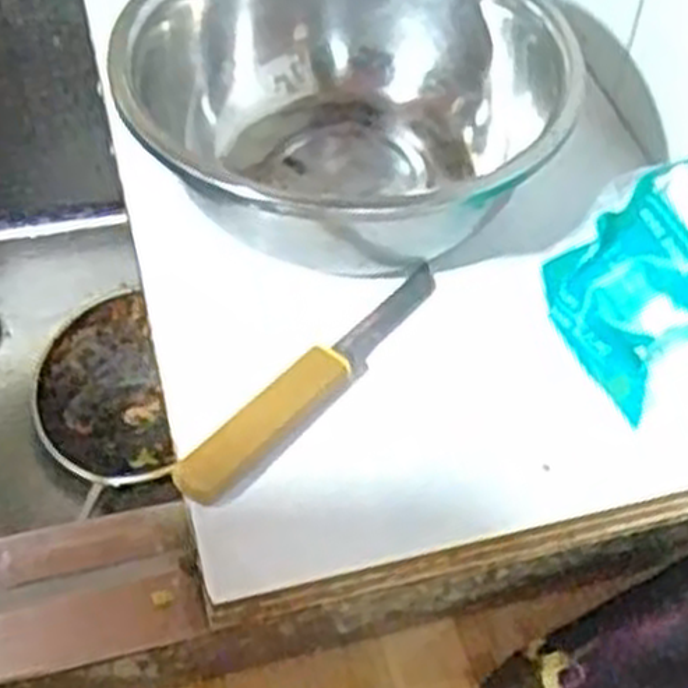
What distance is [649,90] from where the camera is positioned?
63.7 centimetres

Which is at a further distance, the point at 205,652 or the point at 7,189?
the point at 7,189

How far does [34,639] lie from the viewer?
1.585 ft

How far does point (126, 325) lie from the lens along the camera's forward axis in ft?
2.852

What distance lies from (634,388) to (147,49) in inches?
11.94

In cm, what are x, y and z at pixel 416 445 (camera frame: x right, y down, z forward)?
(3.4, 4.7, 51.5)

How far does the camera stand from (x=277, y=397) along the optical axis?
51.5 cm

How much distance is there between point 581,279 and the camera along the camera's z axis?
535mm

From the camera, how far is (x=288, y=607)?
1.568 feet

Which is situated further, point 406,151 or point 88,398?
point 88,398

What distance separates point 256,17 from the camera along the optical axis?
2.069 feet

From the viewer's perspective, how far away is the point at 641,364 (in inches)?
19.83

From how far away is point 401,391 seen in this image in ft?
1.748

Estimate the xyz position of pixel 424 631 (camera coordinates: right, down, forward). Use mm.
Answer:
(40, 140, 546)

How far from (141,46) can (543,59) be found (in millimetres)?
206

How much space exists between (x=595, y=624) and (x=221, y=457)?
18.2 centimetres

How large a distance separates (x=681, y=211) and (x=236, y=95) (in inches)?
10.30

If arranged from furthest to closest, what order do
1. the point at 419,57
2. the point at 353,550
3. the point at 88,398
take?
the point at 88,398 → the point at 419,57 → the point at 353,550

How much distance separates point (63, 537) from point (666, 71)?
408 mm

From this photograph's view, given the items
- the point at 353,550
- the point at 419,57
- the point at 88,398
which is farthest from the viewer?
the point at 88,398

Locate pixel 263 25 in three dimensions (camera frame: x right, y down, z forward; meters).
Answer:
(-0.046, -0.180, 0.632)

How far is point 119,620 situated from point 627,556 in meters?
0.241

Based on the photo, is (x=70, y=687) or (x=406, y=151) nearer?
(x=70, y=687)
